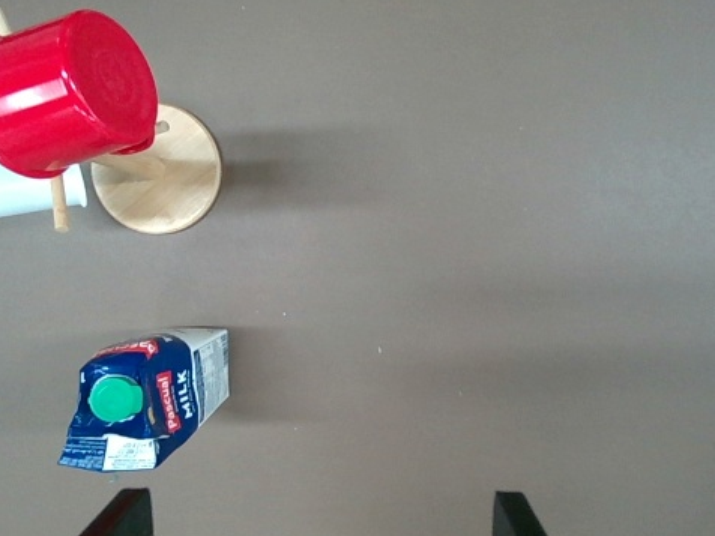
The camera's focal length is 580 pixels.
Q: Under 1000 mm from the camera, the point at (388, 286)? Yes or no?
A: Yes
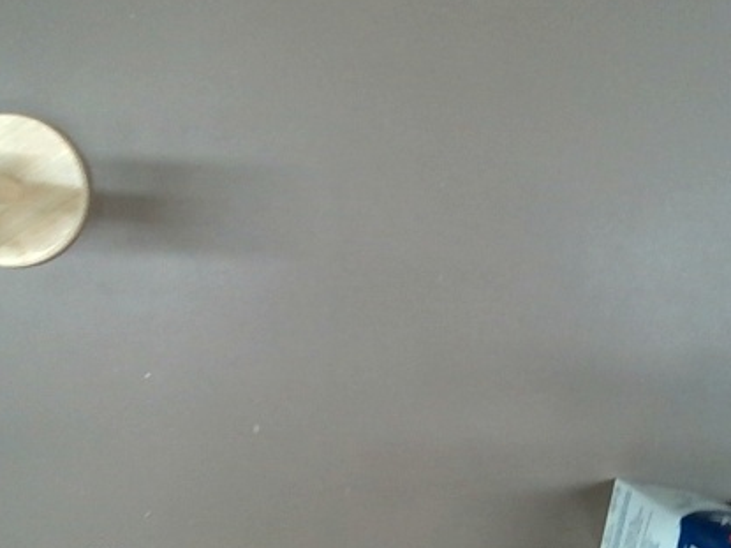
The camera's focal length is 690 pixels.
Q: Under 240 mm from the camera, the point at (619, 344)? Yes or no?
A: No
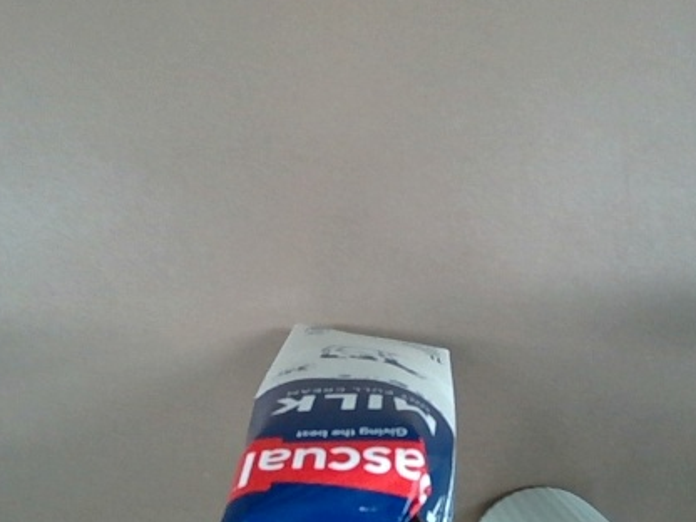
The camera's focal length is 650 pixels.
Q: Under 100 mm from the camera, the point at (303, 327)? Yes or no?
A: No
